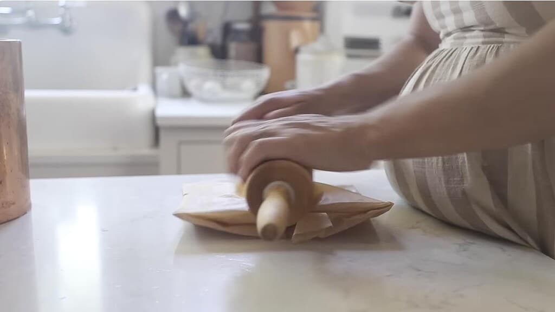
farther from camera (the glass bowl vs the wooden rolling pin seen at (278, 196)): The glass bowl.
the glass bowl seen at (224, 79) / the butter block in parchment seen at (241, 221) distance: 1.511m.
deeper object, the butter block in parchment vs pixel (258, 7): Pixel (258, 7).
